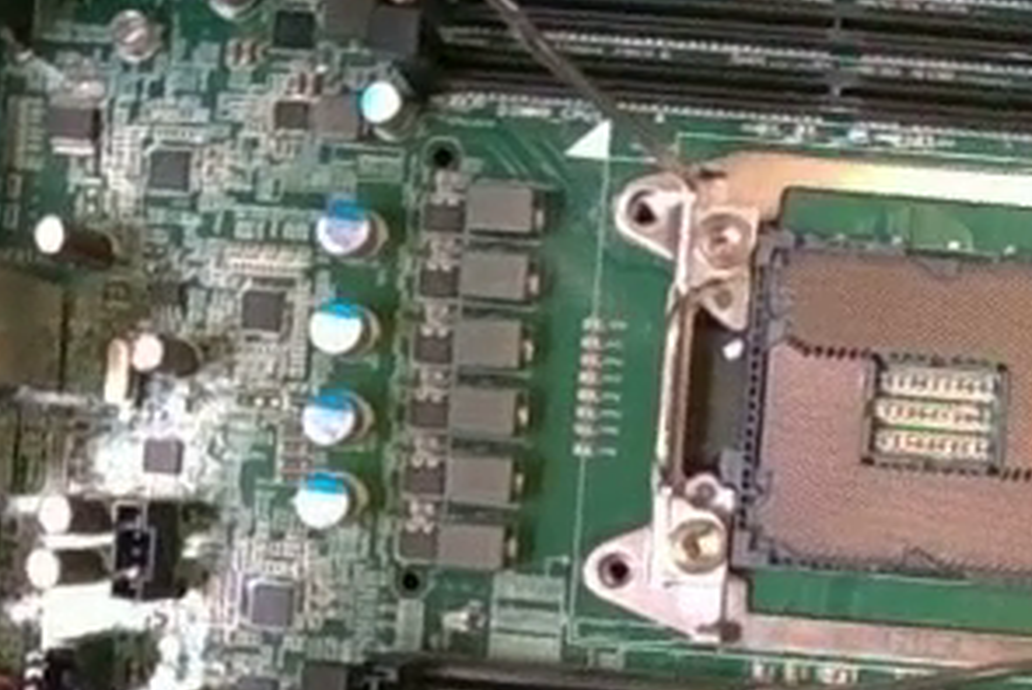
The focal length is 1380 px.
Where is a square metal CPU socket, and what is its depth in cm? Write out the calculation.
Position in the image: (942, 394)
Edge pixels: (924, 576), (950, 258)
Span in pixels = √((950 − 924)² + (576 − 258)²) = 319 px
Physical span ≈ 4.9 cm
Distance from the camera = focal length × physical span / span in pixels = 1380 × 4.9 / 319 = 21.2 cm
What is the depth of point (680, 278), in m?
0.21
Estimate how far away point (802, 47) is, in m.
0.21
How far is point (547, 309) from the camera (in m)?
0.21
